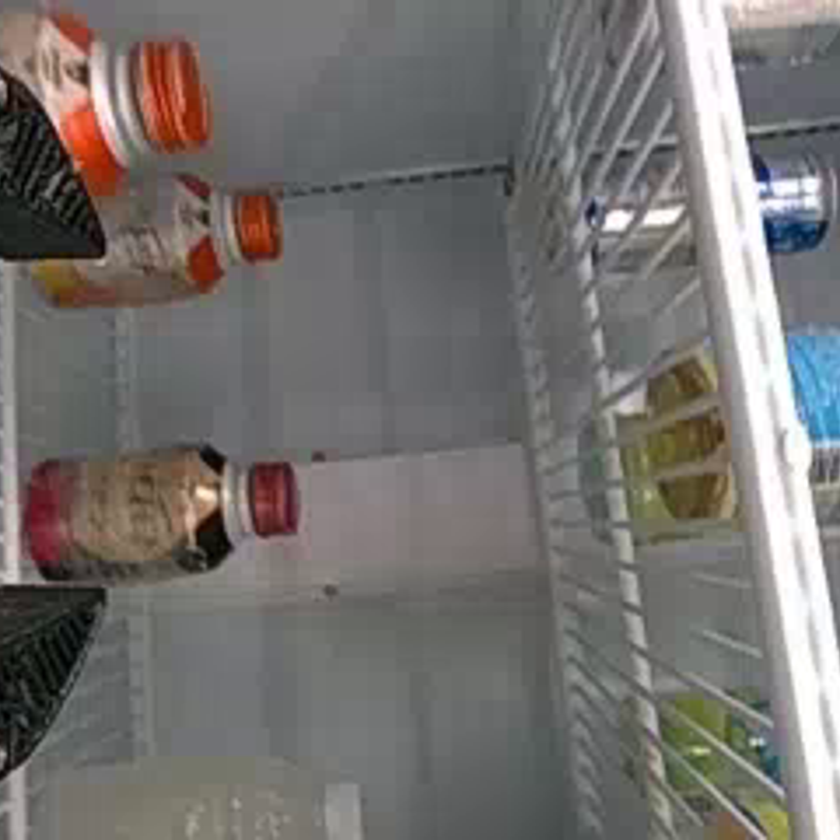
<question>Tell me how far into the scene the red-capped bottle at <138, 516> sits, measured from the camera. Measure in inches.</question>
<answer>13.9 inches</answer>
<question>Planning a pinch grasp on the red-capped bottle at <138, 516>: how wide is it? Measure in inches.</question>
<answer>2.4 inches</answer>
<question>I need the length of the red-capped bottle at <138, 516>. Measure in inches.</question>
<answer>5.1 inches</answer>
